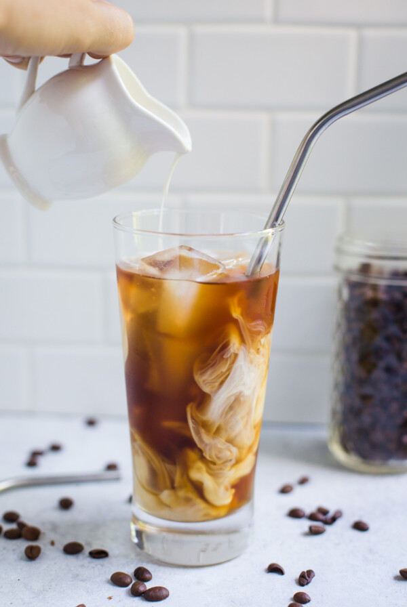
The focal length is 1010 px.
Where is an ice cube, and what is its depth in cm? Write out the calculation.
Location: (181, 265)
Endpoints: (139, 263), (224, 267)
Apparent span = √((224 − 139)² + (267 − 263)²) = 85 px
True span ≈ 3.6 cm
Distance = focal length × true span / apparent span = 1010 × 3.6 / 85 = 42.8 cm
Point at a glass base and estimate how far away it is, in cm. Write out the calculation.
Location: (193, 537)
Endpoints: (132, 538), (250, 537)
Apparent span = √((250 − 132)² + (538 − 537)²) = 118 px
True span ≈ 5.4 cm
Distance = focal length × true span / apparent span = 1010 × 5.4 / 118 = 46.2 cm
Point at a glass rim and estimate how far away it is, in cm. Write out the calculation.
Location: (195, 235)
Endpoints: (112, 220), (284, 225)
Apparent span = √((284 − 112)² + (225 − 220)²) = 172 px
True span ≈ 7.6 cm
Distance = focal length × true span / apparent span = 1010 × 7.6 / 172 = 44.6 cm
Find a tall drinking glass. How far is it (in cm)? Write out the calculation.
Location: (195, 374)
Endpoints: (195, 209), (195, 564)
Apparent span = 564 − 209 = 355 px
True span ≈ 15.7 cm
Distance = focal length × true span / apparent span = 1010 × 15.7 / 355 = 44.7 cm
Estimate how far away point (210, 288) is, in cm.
42.8
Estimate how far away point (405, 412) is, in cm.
53.9
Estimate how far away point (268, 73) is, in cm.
56.2
